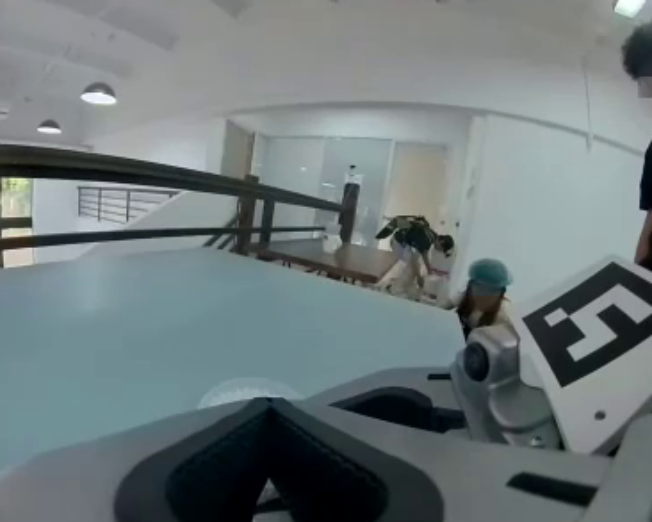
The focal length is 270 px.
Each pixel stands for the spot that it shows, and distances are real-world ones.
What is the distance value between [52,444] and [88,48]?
5724 mm

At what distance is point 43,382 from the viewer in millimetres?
157

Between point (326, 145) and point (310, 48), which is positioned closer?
point (310, 48)

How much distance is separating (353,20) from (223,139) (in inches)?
102.55

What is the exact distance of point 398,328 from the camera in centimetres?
49.1

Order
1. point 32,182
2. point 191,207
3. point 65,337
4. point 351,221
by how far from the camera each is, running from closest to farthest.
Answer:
point 65,337, point 191,207, point 351,221, point 32,182

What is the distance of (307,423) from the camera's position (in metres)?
0.088

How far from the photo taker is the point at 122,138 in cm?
418.6

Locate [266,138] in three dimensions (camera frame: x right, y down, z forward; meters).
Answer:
(-1.126, -2.491, 5.049)

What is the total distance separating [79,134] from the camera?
409.2 centimetres

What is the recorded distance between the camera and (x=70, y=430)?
0.424 ft

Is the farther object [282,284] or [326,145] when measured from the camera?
[326,145]

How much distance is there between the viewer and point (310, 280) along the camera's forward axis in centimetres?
70.6

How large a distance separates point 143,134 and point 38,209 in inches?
119.05

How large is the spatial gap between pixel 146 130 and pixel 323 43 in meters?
3.541

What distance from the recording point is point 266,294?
21.38 inches

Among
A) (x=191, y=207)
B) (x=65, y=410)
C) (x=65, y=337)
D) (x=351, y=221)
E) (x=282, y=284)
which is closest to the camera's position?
(x=65, y=410)

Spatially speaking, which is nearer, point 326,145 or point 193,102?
point 193,102

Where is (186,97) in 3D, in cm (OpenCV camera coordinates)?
(-202.6, -256.2, 337.9)

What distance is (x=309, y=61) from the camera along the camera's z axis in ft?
9.108

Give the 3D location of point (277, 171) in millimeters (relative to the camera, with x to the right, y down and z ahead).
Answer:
(-925, -1772, 5114)

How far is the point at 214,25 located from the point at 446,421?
4860mm

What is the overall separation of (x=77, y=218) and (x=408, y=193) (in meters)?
6.995
